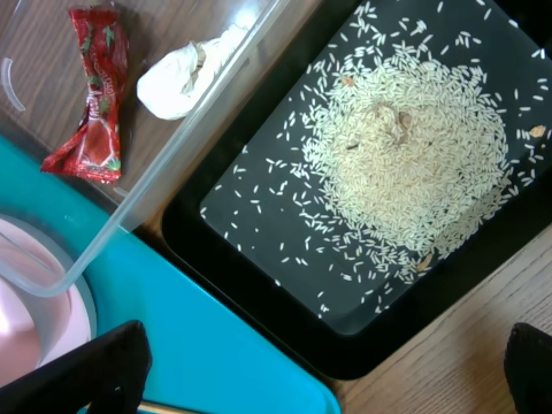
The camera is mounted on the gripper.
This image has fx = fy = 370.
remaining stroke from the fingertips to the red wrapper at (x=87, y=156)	0.197 m
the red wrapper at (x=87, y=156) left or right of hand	left
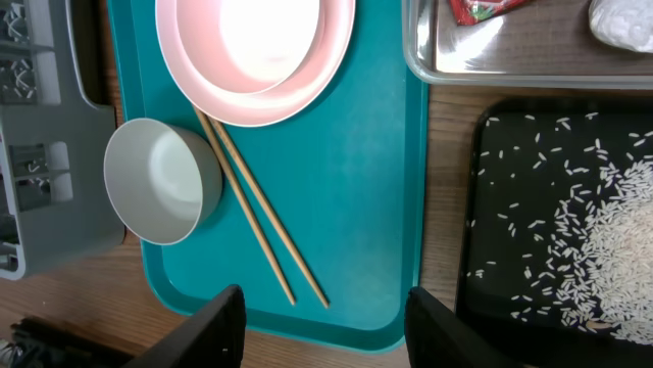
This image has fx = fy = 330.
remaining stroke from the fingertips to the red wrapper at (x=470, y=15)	0.189 m
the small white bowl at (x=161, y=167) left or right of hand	left
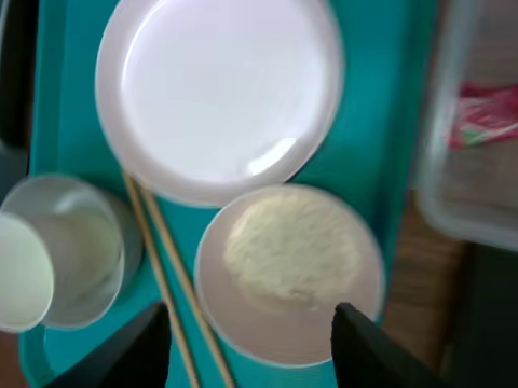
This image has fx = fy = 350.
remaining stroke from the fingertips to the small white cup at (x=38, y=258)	0.111 m
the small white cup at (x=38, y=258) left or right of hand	left
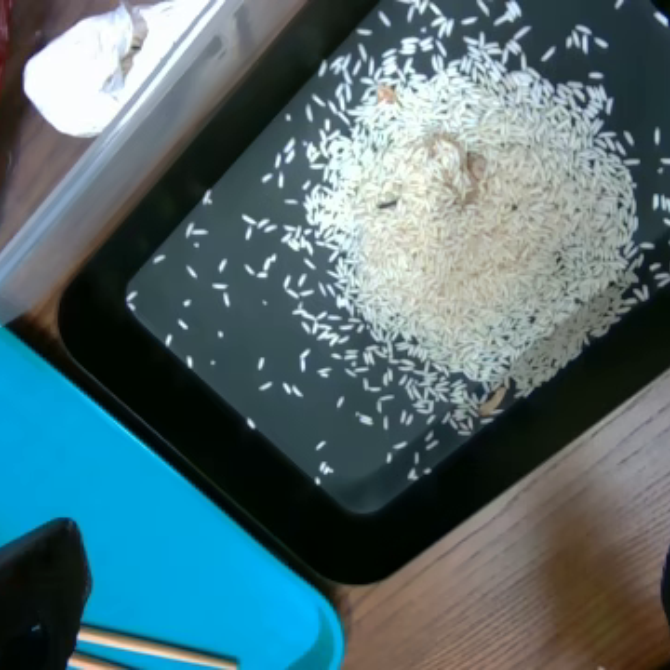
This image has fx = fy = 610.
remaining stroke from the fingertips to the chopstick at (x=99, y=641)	0.167 m
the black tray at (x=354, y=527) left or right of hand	left
